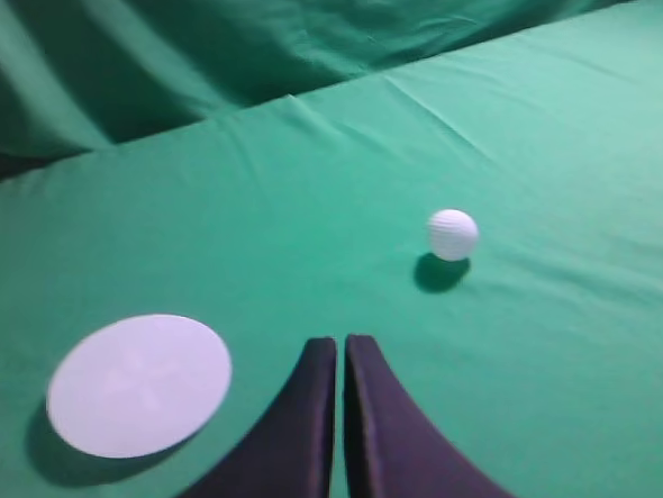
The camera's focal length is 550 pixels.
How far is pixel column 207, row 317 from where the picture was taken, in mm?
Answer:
around 435 mm
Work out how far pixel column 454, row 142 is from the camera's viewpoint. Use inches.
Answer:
around 23.3 in
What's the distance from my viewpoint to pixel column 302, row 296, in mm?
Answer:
around 438 mm
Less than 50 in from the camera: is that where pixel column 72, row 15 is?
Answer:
yes
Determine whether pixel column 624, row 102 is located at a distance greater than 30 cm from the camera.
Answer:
yes
